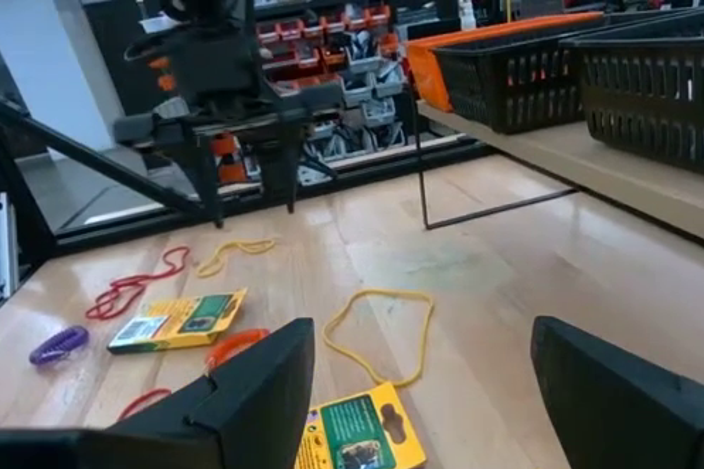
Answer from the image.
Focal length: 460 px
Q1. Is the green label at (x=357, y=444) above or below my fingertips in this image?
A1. below

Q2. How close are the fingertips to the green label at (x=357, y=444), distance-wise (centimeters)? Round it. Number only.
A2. 19

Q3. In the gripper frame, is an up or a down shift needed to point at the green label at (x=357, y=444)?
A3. down

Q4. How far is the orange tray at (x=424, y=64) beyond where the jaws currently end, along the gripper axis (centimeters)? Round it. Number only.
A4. 34

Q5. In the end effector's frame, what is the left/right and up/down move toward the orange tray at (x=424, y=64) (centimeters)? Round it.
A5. 3 to the right, 7 up

